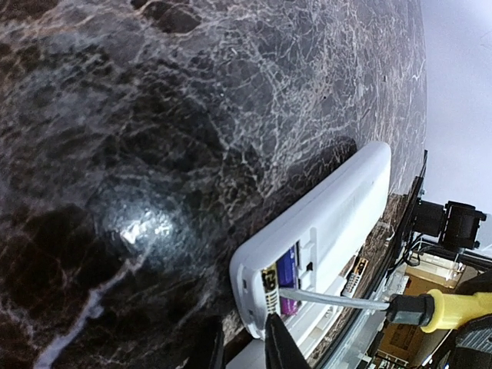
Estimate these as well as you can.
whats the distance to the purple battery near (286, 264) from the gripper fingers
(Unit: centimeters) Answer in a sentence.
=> The purple battery near (286, 264) lies roughly 2.9 cm from the fingertips.
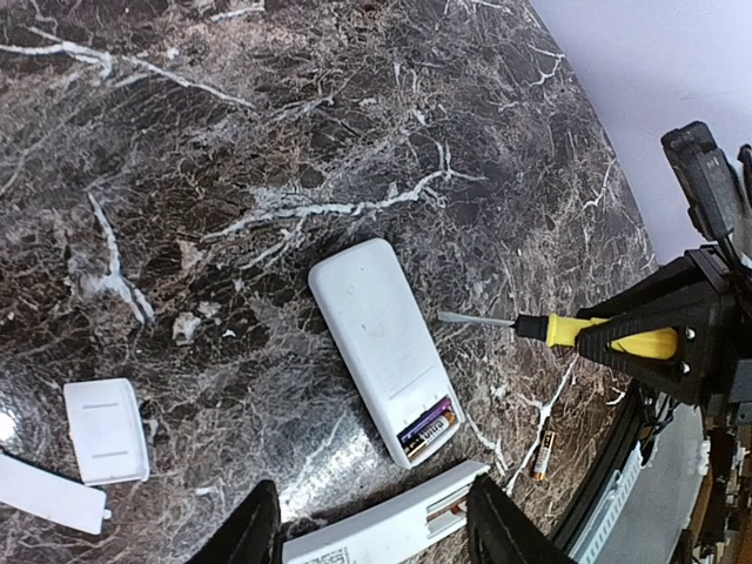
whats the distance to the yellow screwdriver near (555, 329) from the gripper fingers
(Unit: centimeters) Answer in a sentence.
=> The yellow screwdriver near (555, 329) lies roughly 15.7 cm from the fingertips.
